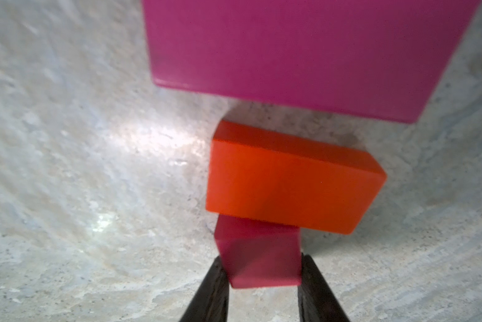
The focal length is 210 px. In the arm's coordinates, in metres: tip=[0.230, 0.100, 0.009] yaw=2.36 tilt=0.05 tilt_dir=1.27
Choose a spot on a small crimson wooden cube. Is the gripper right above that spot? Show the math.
Small crimson wooden cube: pixel (256, 253)
Spot straight below the gripper: (260, 264)
Gap right in the image ≈ -0.002 m
Gap up in the image ≈ 0.025 m
Image right, in the arm's axes = (cos(yaw), sin(yaw)) = (cos(2.36), sin(2.36)) = (-0.710, 0.704)
Image up, in the arm's axes = (-sin(yaw), cos(yaw)) = (-0.704, -0.710)
Move = gap right × image right + gap up × image up = -0.002 × (-0.710, 0.704) + 0.025 × (-0.704, -0.710) = (-0.016, -0.019) m
Target = tip + move = (0.230, 0.100) + (-0.016, -0.019) = (0.214, 0.081) m
Distance to move = √((-0.016)² + (-0.019)²) = 0.025 m
Lined up (within 0.02 m)? 0.025 ≥ 0.02, so no
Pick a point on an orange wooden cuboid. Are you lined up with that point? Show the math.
Orange wooden cuboid: pixel (289, 186)
Spot straight below the gripper: (260, 264)
Gap right in the image ≈ 0.008 m
Gap up in the image ≈ 0.053 m
Image right, in the arm's axes = (cos(yaw), sin(yaw)) = (cos(2.36), sin(2.36)) = (-0.710, 0.704)
Image up, in the arm's axes = (-sin(yaw), cos(yaw)) = (-0.704, -0.710)
Move = gap right × image right + gap up × image up = 0.008 × (-0.710, 0.704) + 0.053 × (-0.704, -0.710) = (-0.043, -0.032) m
Target = tip + move = (0.230, 0.100) + (-0.043, -0.032) = (0.187, 0.068) m
Distance to move = √((-0.043)² + (-0.032)²) = 0.054 m
Lined up (within 0.02 m)? 0.054 ≥ 0.02, so no
